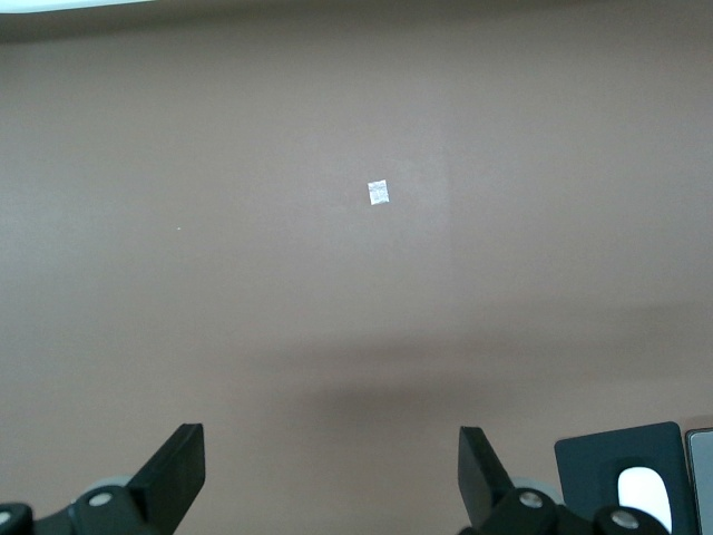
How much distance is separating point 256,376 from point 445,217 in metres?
0.34

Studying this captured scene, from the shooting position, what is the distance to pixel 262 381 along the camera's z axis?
0.60 metres

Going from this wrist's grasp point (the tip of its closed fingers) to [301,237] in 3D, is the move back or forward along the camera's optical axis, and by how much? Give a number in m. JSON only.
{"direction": "forward", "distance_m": 0.420}

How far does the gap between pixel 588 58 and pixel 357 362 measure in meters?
0.49

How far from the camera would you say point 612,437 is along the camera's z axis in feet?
1.85

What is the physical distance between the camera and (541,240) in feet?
1.84

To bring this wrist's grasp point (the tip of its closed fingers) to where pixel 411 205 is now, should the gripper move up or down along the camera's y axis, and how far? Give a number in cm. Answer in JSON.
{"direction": "up", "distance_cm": 15.0}

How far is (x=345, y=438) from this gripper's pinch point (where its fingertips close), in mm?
461

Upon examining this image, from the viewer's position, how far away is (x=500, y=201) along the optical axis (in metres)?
0.56

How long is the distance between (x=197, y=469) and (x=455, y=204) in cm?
48.4

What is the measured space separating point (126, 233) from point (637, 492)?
0.77 meters

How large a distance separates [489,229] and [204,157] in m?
0.40

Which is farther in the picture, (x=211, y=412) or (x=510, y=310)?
(x=211, y=412)

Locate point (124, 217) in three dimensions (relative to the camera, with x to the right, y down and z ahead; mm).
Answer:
(-330, -76, 601)

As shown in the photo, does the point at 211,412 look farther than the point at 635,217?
Yes

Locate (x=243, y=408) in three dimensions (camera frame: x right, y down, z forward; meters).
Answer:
(-0.163, 0.190, 0.603)

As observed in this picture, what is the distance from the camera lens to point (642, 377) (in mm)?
561

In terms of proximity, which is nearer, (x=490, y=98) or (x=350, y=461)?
(x=490, y=98)

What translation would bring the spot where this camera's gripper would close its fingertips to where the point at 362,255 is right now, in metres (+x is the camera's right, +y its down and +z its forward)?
(0.014, -0.084, 0.415)

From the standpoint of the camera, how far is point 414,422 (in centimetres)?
58.6

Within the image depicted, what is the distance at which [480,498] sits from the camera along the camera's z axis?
12.2cm

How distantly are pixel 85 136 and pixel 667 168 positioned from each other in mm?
779

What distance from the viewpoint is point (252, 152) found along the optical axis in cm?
58.2

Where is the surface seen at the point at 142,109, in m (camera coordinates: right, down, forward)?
(-0.300, -0.224, 0.589)

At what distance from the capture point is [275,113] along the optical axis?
1.891 feet
